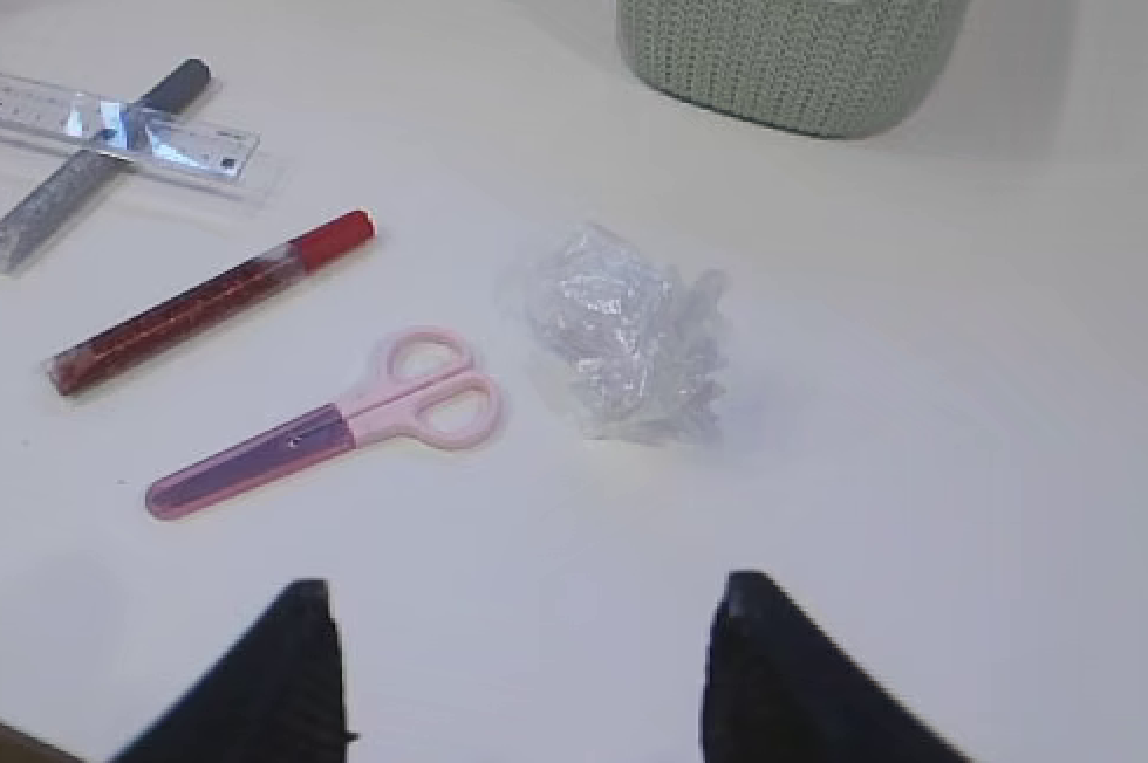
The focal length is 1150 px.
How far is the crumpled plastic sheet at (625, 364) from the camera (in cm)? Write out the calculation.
True size ≈ 7.0 cm
Opposite edges: (625, 244), (625, 438)
Size in the image = 438 - 244 = 194 px
Depth = focal length * true size / size in the image = 1150 * 7.0 / 194 = 41.5 cm
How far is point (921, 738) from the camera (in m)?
0.086
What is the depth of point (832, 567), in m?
0.381
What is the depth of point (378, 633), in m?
0.357
